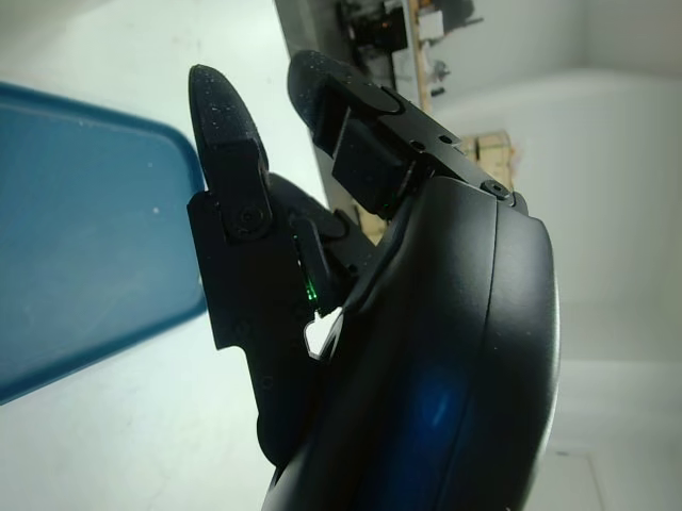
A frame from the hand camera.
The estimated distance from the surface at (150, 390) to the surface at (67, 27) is 27.1 cm.
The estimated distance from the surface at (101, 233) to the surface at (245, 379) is 21.6 cm.
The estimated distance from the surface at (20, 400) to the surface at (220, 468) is 20.0 cm.
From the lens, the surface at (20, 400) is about 17.7 cm away.
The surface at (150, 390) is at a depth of 25.2 cm.
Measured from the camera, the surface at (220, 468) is 31.3 cm away.
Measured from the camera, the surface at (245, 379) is 35.9 cm away.
